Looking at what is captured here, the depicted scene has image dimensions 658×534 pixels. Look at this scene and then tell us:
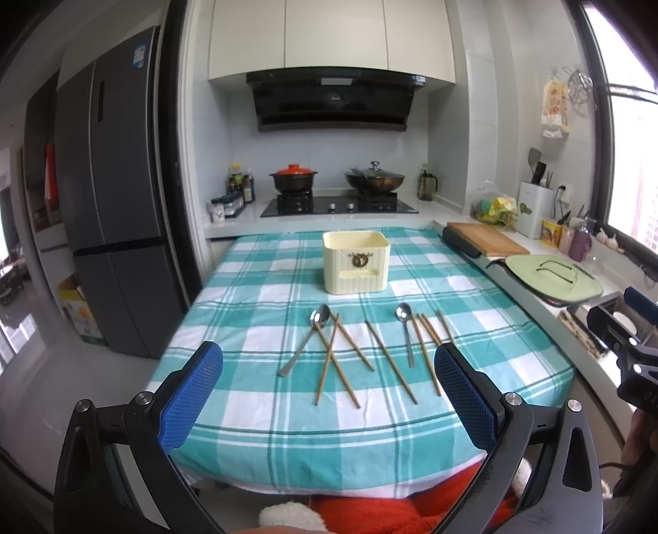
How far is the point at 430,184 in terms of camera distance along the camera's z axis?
138.4cm

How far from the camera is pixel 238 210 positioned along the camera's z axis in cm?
120.0

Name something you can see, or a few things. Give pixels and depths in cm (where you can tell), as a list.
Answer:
- cream utensil holder (356, 262): 59.0 cm
- red-lidded pot (293, 178): 115.7 cm
- teal checked cloth (255, 296): 62.5 cm
- tall fridge (111, 197)
- wok (374, 178): 112.1 cm

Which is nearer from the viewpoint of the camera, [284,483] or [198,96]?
[284,483]

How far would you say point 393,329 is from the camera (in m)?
0.506

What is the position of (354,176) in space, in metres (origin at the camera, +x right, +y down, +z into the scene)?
(0.132, -0.468, 1.172)

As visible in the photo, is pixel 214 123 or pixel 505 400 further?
pixel 214 123

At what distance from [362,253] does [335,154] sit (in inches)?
42.43

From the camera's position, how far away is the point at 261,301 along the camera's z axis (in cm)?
60.4

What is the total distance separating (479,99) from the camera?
0.858m

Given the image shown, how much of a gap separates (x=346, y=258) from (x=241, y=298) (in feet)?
0.923

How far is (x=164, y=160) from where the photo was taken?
0.789 meters

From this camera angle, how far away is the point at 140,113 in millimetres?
682

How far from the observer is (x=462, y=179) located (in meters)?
1.090

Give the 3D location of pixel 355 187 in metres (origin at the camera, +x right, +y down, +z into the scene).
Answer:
(0.145, -0.429, 1.227)

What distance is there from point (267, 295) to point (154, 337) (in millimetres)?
1058

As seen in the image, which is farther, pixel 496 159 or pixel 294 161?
pixel 294 161

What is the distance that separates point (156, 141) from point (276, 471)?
1115mm
